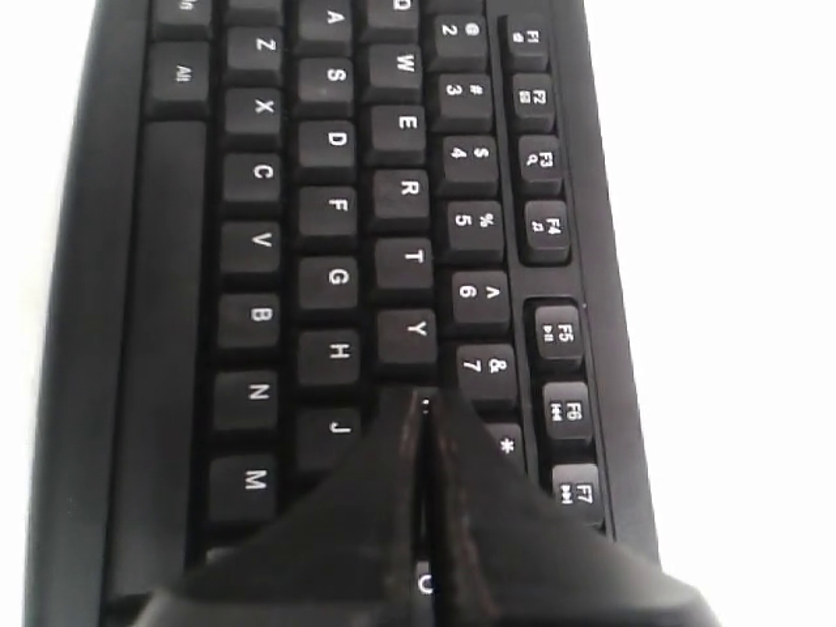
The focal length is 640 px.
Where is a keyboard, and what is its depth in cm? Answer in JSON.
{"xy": [335, 201], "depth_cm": 16.5}
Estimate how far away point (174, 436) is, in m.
0.147
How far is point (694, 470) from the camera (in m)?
0.179
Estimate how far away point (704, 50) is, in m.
0.217
